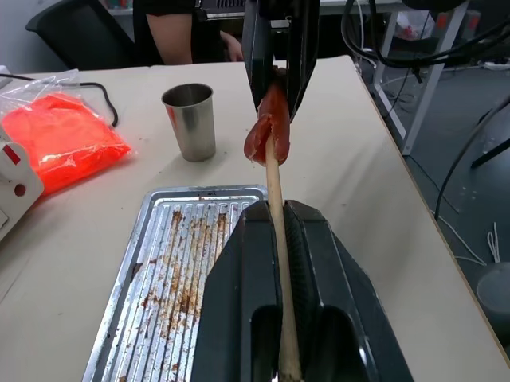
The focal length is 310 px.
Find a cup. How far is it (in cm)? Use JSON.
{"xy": [197, 147], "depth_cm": 38.4}
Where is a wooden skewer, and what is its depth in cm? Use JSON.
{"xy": [289, 370], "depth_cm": 6.4}
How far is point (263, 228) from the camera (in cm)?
7.4
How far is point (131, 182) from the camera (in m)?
0.38
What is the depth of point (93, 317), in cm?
25.3
